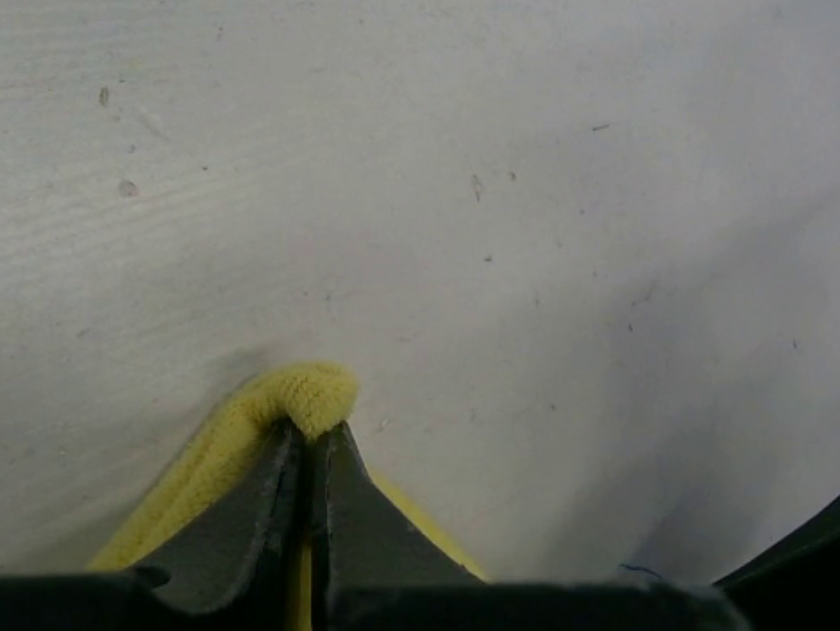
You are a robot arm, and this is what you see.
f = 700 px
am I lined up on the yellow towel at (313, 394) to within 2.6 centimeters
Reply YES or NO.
YES.
